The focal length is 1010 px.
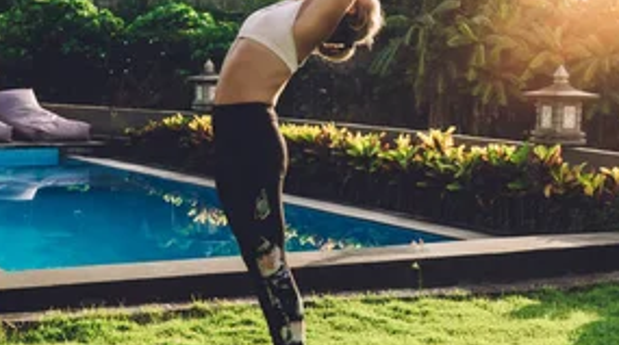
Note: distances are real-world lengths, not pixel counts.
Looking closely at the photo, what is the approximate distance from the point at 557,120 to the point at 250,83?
27.0 ft

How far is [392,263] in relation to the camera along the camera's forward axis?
6.27m

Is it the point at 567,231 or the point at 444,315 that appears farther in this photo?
the point at 567,231

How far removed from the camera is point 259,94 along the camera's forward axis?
3.71 metres

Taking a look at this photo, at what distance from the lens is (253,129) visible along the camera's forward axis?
3727 millimetres

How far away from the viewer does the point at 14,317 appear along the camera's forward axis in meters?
4.97

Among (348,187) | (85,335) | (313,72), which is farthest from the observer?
(313,72)

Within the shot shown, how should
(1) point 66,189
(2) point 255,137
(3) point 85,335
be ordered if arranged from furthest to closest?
1. (1) point 66,189
2. (3) point 85,335
3. (2) point 255,137

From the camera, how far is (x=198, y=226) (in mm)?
10782

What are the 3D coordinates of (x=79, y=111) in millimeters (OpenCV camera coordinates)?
(-4594, -1210, 19833)

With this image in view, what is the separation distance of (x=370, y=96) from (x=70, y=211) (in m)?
8.41

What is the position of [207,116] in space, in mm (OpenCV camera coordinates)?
(-1618, -895, 15843)

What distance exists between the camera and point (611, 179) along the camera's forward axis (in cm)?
888

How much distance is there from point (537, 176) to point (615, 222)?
3.26 ft

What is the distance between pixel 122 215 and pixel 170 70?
10.9 meters

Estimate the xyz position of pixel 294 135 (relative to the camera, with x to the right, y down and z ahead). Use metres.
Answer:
(-0.19, -0.46, 12.58)

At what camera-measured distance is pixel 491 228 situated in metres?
9.84

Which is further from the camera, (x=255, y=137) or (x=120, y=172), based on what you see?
(x=120, y=172)

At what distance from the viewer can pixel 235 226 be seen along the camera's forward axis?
3.86 m

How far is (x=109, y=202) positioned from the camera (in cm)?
1281

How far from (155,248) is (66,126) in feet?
29.6

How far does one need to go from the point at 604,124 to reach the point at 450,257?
8995mm

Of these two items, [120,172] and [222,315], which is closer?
[222,315]
